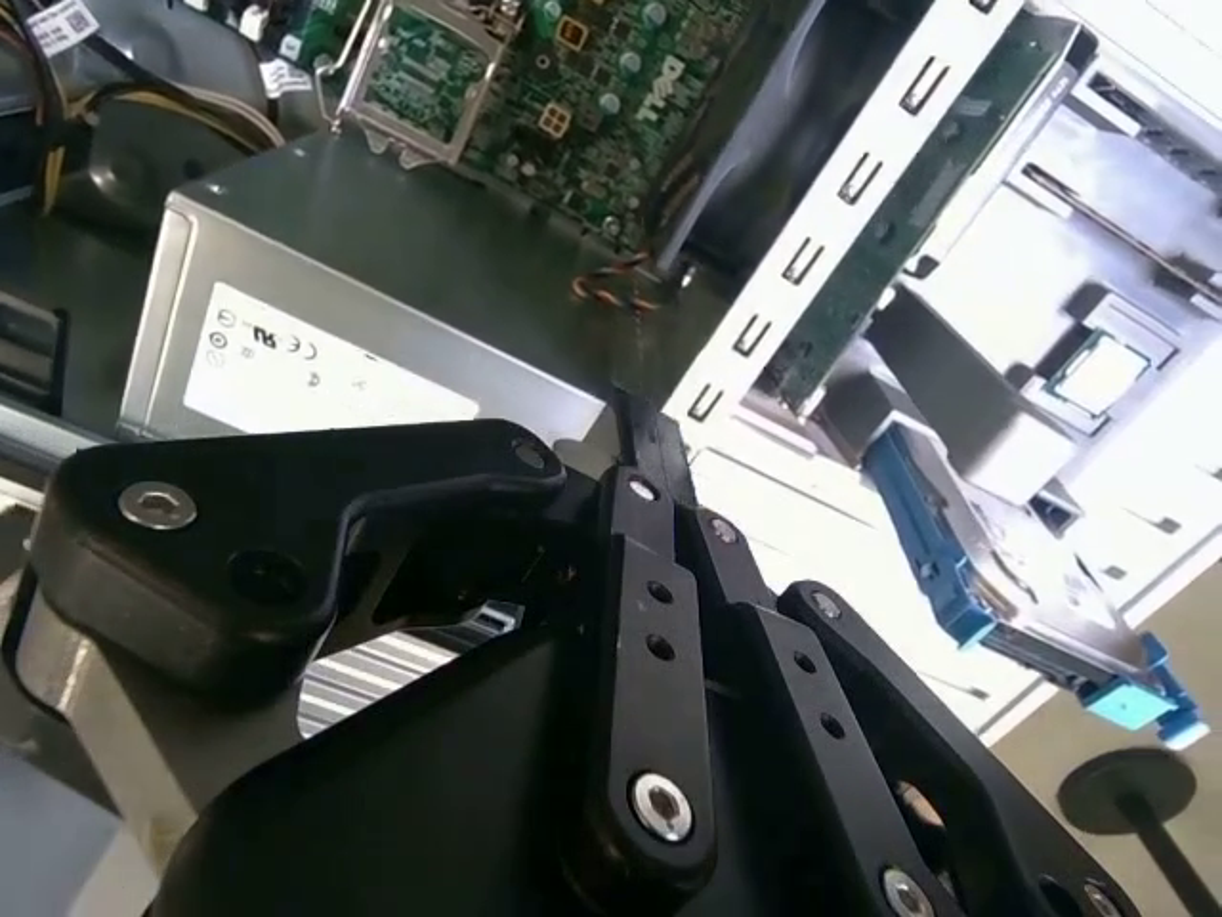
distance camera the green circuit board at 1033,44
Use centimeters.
25.4 centimeters
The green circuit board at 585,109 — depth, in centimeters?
30.9 centimeters
